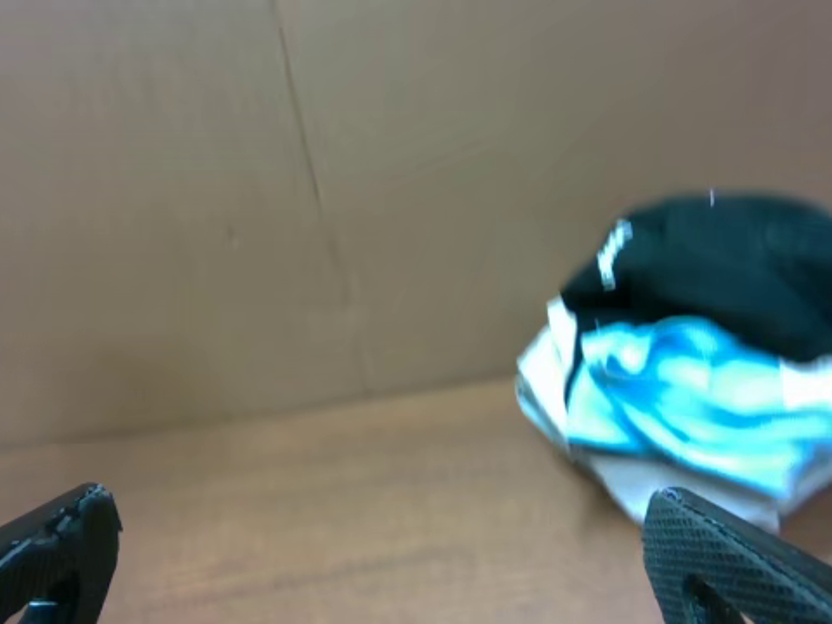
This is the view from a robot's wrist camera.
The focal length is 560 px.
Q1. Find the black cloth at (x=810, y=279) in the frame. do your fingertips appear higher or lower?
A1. lower

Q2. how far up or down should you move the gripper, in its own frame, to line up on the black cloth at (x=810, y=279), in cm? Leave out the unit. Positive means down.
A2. 4.4

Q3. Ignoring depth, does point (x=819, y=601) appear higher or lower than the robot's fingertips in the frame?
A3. lower

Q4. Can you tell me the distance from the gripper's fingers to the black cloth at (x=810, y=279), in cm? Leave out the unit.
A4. 33.3

